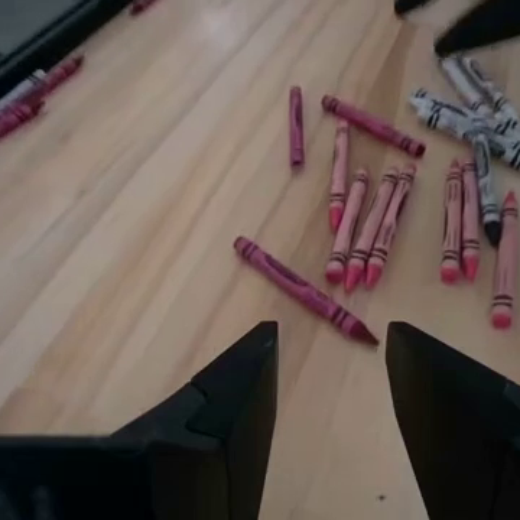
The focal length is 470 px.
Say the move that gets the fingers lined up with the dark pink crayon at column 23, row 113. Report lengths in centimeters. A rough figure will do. 20 cm left / 4 cm up.
